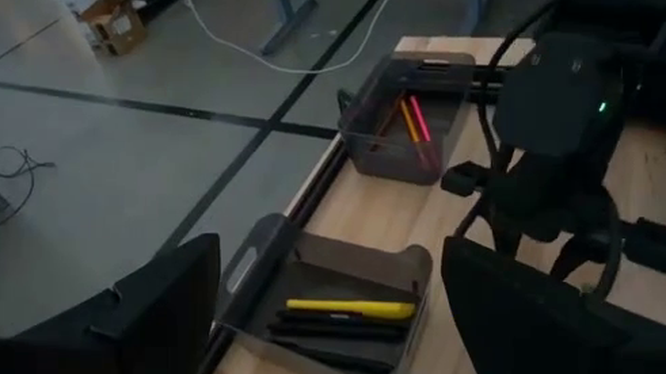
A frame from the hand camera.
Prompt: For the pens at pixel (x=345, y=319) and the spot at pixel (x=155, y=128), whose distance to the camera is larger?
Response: the spot at pixel (x=155, y=128)

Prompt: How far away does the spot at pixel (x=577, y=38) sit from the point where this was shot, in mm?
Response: about 264 millimeters

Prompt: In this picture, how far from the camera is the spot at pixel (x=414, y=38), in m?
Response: about 0.846 meters

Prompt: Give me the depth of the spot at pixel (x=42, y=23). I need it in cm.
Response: about 395.3 centimeters

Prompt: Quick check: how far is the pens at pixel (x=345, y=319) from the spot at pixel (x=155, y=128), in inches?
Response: about 91.6 inches

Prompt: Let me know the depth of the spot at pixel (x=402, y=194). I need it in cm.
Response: about 57.8 centimeters

